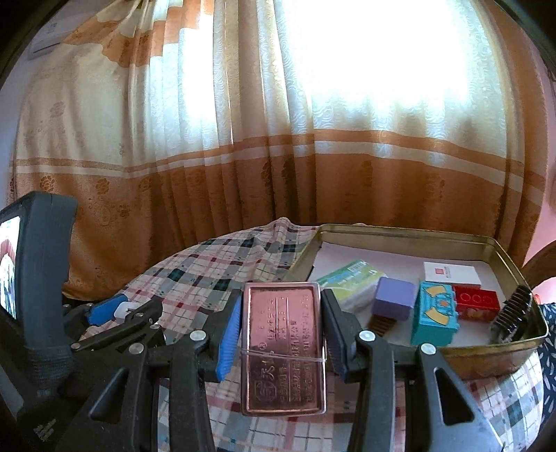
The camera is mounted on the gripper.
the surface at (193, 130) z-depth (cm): 76.6
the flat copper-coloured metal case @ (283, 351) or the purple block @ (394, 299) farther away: purple block
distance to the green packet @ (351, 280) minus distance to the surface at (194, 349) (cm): 15.0
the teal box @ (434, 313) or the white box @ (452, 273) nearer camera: teal box
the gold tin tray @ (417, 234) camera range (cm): 26.0
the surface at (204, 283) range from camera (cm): 29.1
